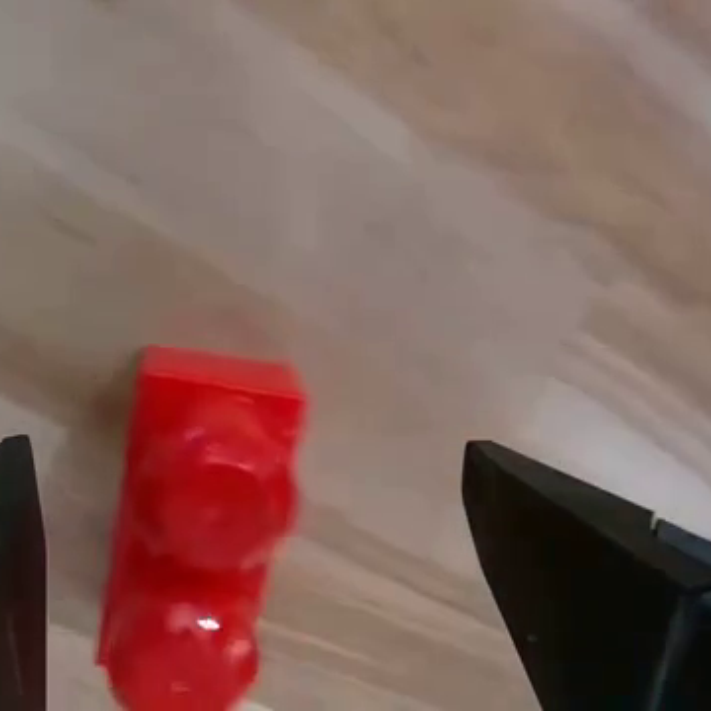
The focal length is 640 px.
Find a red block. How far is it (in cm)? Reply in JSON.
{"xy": [202, 524], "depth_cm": 10.2}
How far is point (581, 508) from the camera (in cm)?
8.0
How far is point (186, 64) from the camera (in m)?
0.12
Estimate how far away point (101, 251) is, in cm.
12.5
